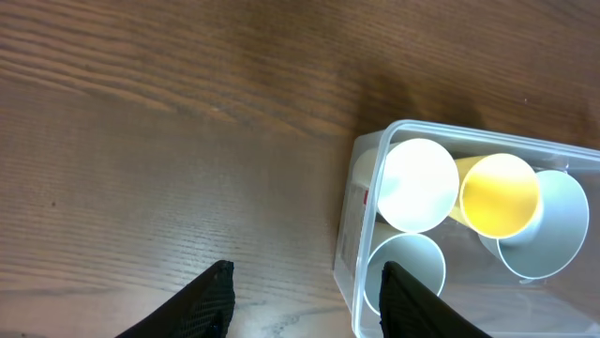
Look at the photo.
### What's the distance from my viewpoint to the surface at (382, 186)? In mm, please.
In camera coordinates, the surface at (382, 186) has a depth of 253 mm.

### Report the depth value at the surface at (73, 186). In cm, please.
Relative to the camera, the surface at (73, 186) sits at a depth of 28.3 cm.

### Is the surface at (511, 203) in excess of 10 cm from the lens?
Yes

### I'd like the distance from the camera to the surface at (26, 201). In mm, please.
Seen from the camera, the surface at (26, 201) lies at a depth of 277 mm.

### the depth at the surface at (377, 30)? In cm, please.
From the lens, the surface at (377, 30) is about 32.4 cm away.

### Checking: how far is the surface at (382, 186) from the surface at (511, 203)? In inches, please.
As the crow flies, the surface at (382, 186) to the surface at (511, 203) is 5.3 in.

